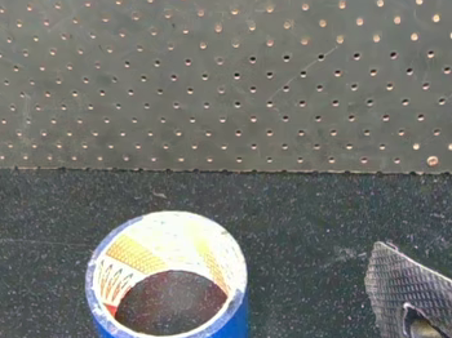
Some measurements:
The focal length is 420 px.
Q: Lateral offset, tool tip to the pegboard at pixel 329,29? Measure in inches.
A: I'd say 4.4 in to the right.
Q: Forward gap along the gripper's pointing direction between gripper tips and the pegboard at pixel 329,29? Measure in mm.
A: 231 mm more.
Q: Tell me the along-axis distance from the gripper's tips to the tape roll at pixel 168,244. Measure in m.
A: About 0.130 m, forward only.
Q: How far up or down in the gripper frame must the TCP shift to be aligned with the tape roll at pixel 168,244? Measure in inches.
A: It's 5.0 in down in the gripper's frame.
